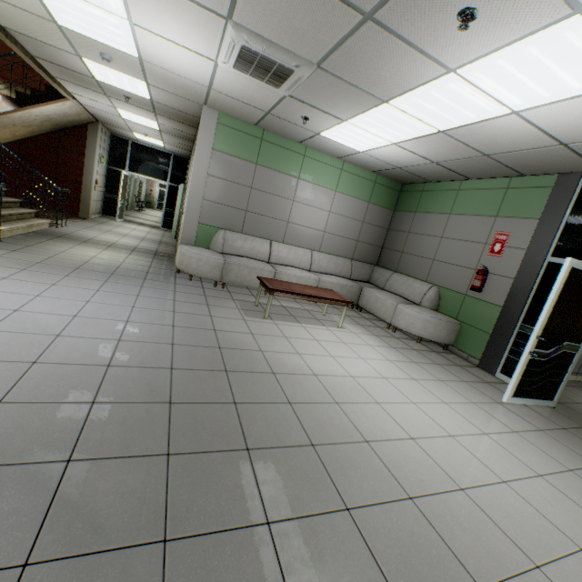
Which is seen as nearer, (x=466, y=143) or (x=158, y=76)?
(x=466, y=143)

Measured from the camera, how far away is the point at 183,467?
5.59 feet

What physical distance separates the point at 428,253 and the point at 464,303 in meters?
1.45

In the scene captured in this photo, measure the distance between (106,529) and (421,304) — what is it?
6007mm

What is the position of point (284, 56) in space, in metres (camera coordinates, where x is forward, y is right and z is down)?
(3.19, -0.07, -2.57)

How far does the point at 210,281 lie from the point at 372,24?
486cm

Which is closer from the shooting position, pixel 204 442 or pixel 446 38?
pixel 204 442

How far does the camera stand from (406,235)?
7.17 metres

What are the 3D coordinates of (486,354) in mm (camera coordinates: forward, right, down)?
(5016, 3362, 1089)

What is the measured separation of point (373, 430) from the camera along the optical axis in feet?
8.29

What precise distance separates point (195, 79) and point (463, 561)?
605cm

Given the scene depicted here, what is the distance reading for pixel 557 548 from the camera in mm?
1823

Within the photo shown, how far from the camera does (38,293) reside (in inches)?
137

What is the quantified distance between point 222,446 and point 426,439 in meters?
1.81

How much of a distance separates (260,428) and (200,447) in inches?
18.7

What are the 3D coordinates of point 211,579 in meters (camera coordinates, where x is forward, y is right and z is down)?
(1.23, -0.34, 1.22)

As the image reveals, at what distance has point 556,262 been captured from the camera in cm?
433

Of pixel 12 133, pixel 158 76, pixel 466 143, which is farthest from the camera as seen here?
pixel 12 133

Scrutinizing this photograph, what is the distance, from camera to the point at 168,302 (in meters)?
4.30

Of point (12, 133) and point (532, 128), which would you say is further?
point (12, 133)

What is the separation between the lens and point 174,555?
1.28 meters

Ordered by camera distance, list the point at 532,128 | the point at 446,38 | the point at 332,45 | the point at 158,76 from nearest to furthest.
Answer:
1. the point at 446,38
2. the point at 332,45
3. the point at 532,128
4. the point at 158,76

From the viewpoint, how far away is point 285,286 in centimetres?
490
